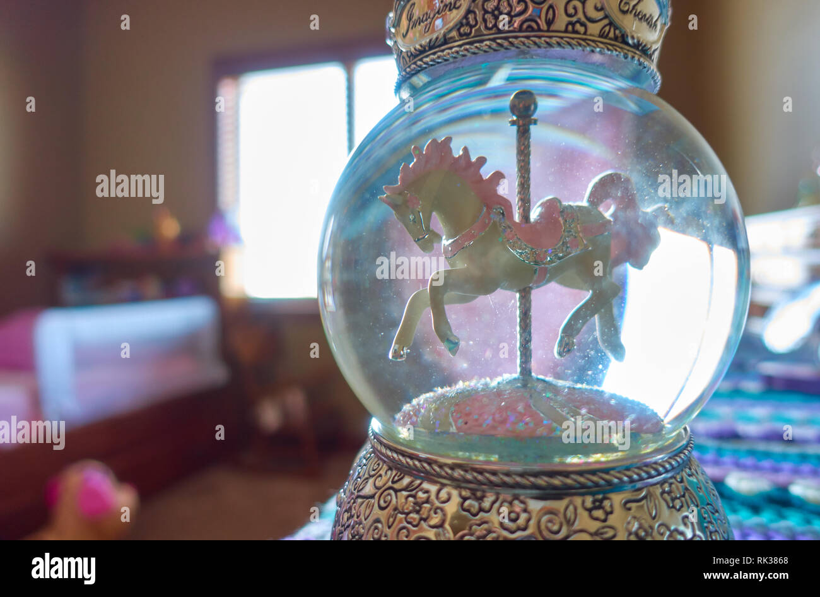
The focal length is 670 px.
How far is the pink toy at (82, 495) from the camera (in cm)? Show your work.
Opposite edges: (26, 537), (136, 491)
Actual size ≈ 23.5 cm
Apparent size = sqrt((136 - 26)^2 + (537 - 491)^2) = 119 px
Depth = focal length * actual size / apparent size = 670 * 23.5 / 119 = 132.3 cm
